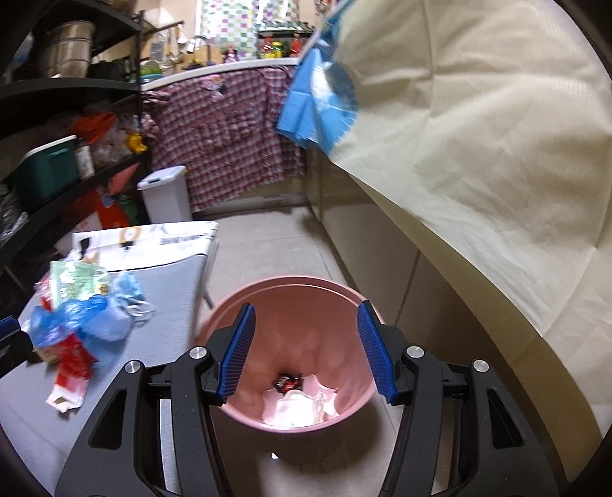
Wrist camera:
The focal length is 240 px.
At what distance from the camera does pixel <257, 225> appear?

Looks like 45.3 in.

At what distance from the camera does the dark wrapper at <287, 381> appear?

Looks like 18.3 in.

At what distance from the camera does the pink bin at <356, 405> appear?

Looks like 7.9 in.

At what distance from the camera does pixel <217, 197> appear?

Looks like 45.4 in.

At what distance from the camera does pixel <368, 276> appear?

Looks like 20.8 in.

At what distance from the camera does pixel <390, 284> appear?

Looks like 16.7 in.

